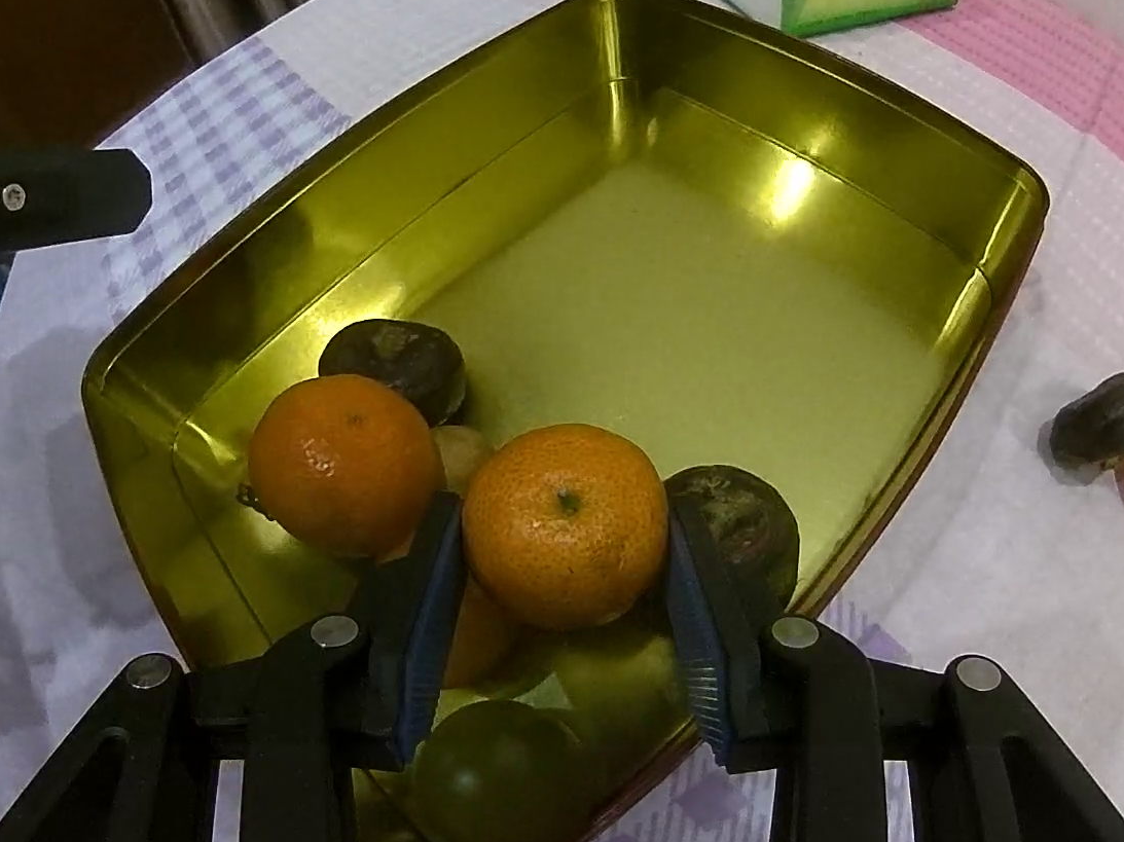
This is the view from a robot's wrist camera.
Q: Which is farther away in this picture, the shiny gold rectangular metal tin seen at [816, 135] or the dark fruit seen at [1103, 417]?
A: The shiny gold rectangular metal tin.
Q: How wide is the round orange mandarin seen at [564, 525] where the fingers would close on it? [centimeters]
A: Roughly 3.6 centimeters.
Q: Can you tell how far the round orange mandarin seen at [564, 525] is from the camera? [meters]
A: The camera is 0.102 meters from the round orange mandarin seen at [564, 525].
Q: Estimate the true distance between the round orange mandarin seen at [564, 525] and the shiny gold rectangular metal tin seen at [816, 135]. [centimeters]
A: My estimate is 16.7 centimeters.
